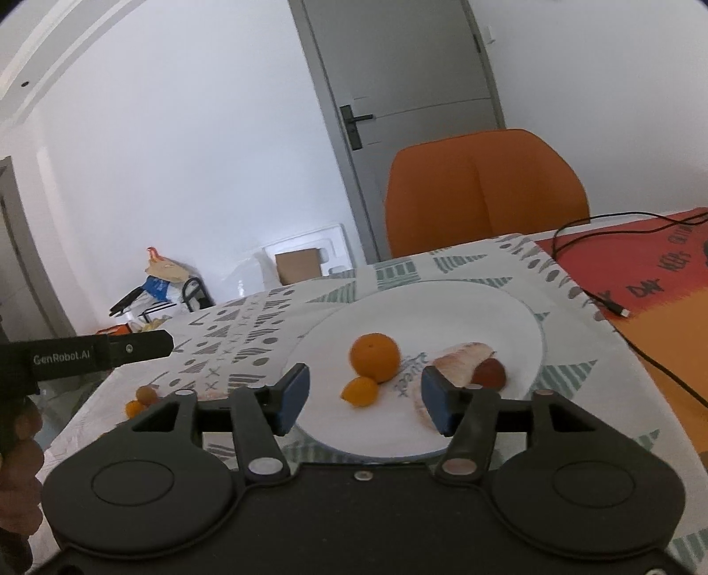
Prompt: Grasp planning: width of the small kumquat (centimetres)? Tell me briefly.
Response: roughly 2.5 cm

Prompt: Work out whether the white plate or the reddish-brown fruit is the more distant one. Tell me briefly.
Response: Farther: the white plate

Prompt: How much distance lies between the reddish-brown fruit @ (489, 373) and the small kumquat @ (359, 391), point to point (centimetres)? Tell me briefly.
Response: ~9.8 cm

